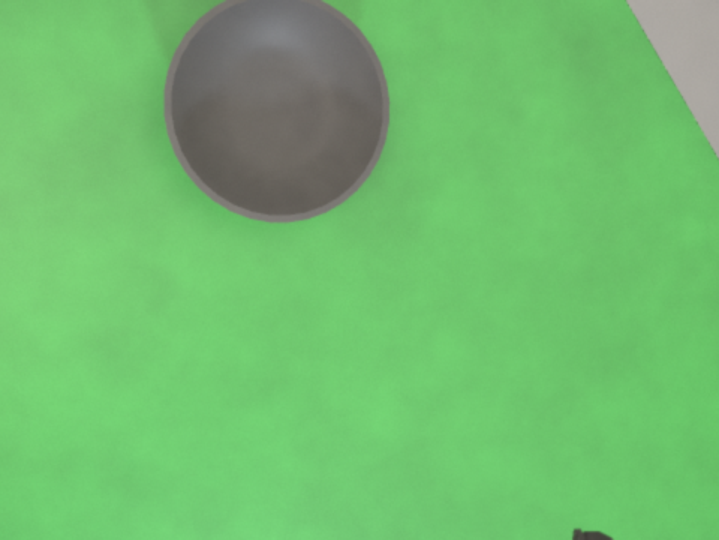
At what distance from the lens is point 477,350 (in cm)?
38.7

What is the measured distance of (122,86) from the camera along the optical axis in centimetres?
33.2

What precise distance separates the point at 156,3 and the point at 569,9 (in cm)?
19.4

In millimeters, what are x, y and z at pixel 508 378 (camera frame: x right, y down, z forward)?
(73, 53, 393)

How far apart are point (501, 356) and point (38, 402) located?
8.45 inches

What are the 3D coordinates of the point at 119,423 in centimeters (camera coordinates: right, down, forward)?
(-10.5, 6.7, 34.3)

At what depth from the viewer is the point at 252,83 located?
34.3 centimetres

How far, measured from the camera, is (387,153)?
366 millimetres

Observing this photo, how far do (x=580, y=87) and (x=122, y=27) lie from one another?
21.6 cm

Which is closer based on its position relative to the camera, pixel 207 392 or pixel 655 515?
pixel 207 392

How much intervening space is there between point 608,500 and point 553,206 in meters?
0.154

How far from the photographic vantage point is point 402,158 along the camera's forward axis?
1.209 feet

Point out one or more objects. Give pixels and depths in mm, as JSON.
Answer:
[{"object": "bowl", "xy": [276, 107], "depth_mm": 346}]

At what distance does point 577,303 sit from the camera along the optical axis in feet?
1.311

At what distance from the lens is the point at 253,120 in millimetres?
344

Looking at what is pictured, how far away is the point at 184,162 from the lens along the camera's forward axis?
1.038 feet
